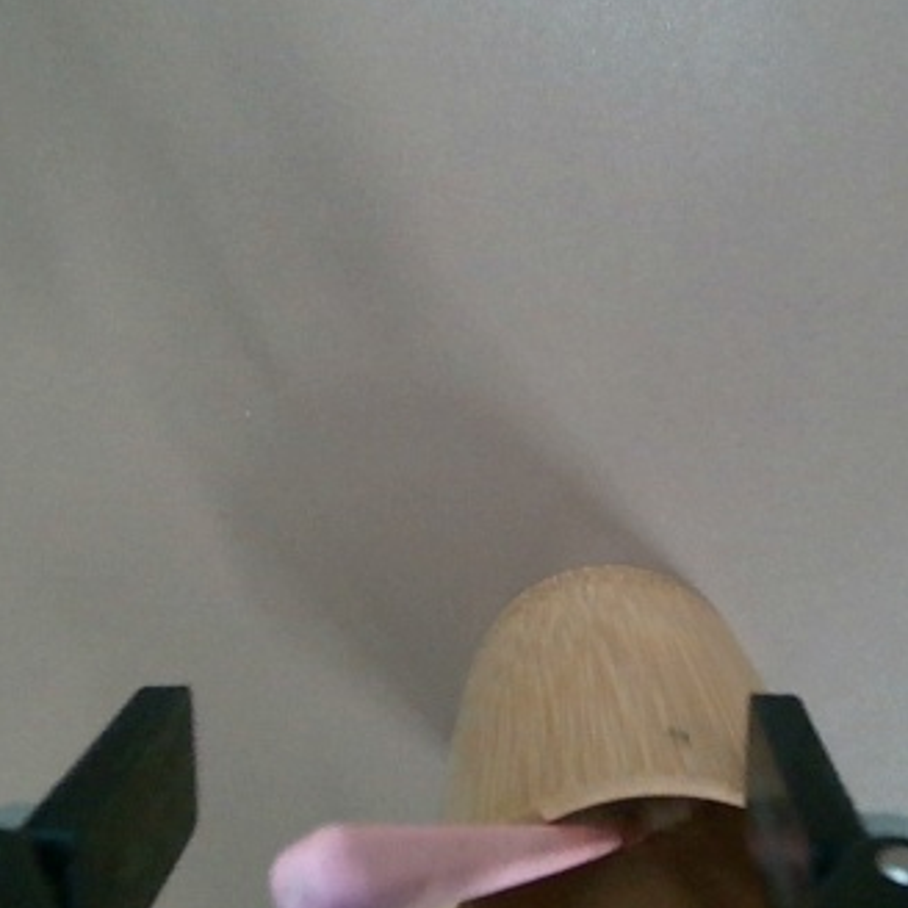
Along the gripper's axis, how far is the orange-brown cup seen at (599, 690) ahead of the jaws?
=> ~1.6 inches
How far do the arm's fingertips sit from the chopstick seen at (444, 867)?
=> ~1.9 inches
Lateral offset, tool tip to the orange-brown cup seen at (599, 690)?
=> right: 0.8 inches
